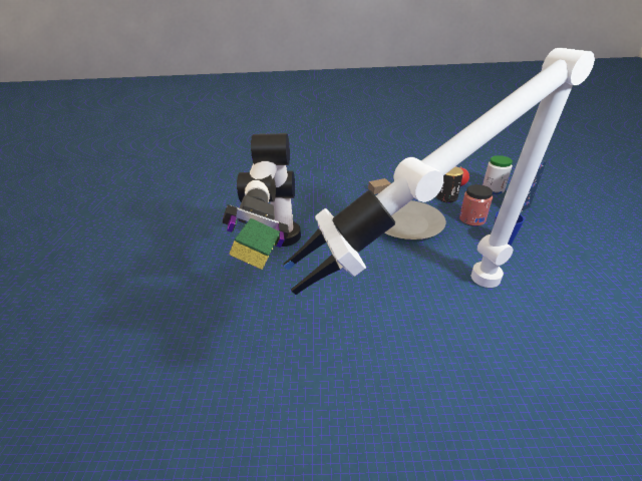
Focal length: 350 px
I'm trying to figure out how much farther back the plate located at (x=416, y=221) is than the sponge located at (x=254, y=244). Any idea, in feet? Digits only.
Answer: 1.7
Is the surface at (x=418, y=198) at less than 1.1 feet from the camera?
Answer: no
How far back from the lens is the jar located at (x=498, y=173), in feet? Digits only.
Answer: 4.0
Tell me the distance between the camera and the surface at (x=554, y=177). [feet] Digits only.
Answer: 4.5
